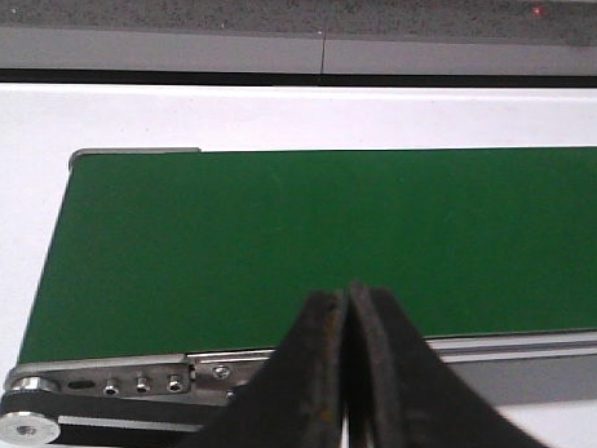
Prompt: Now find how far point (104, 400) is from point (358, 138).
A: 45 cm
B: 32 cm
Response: B

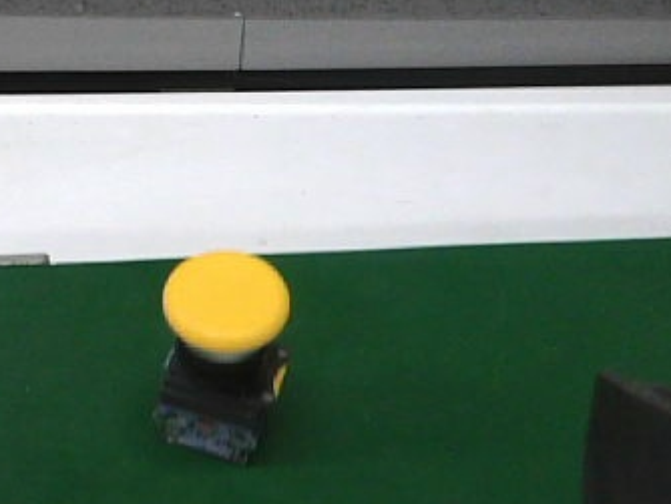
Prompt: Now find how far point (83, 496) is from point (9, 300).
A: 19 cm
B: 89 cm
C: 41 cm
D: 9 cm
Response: D

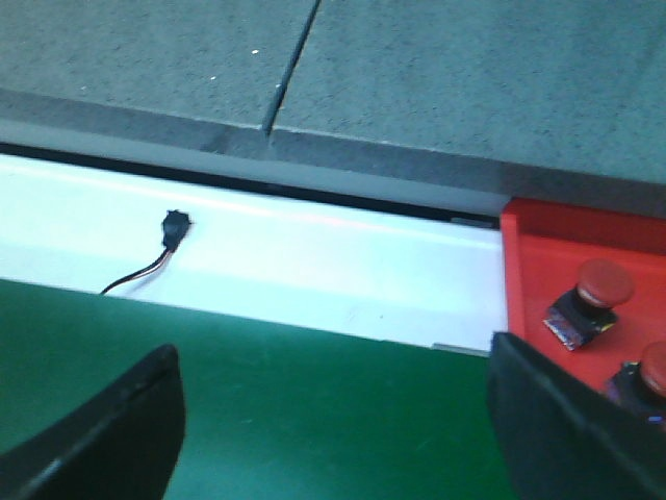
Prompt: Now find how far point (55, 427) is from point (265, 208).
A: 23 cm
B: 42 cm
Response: B

